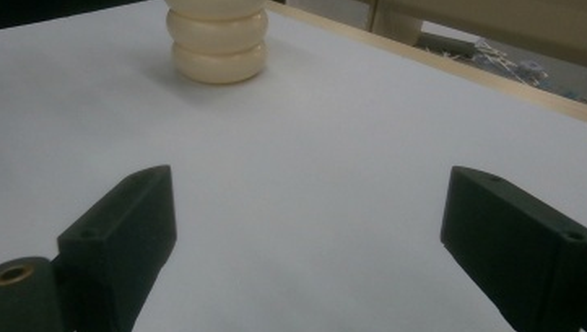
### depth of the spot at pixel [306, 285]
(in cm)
I'd say 20.0 cm.

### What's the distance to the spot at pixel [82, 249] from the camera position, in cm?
Roughly 6.3 cm.

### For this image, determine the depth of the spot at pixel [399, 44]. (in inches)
Approximately 20.7 in.

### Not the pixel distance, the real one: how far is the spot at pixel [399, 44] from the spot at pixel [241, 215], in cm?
Roughly 40.7 cm.

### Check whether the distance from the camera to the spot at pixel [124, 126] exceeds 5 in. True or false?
true

